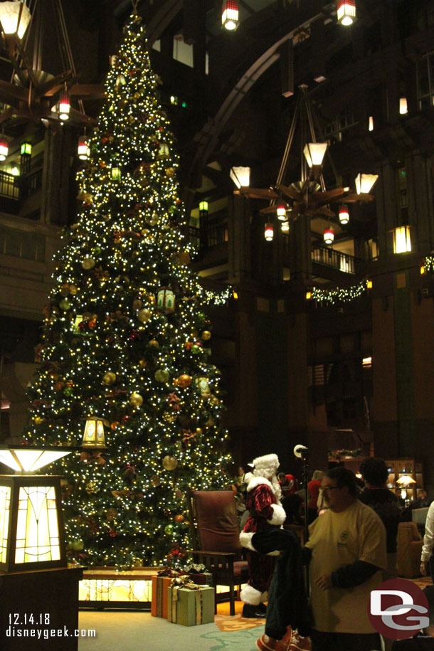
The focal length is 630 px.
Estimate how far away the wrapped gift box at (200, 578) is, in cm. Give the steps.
Edges: (190, 578), (212, 578)
Physical span ≈ 19.3 cm
Span in pixels = 212 - 190 = 22 px
Distance = focal length · physical span / span in pixels = 630 · 19.3 / 22 = 552.7 cm
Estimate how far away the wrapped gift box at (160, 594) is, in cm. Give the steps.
Edges: (162, 576), (157, 617)
Physical span ≈ 36.0 cm
Span in pixels = √((162 - 157)² + (617 - 576)²) = 41 px
Distance = focal length · physical span / span in pixels = 630 · 36.0 / 41 = 553.2 cm
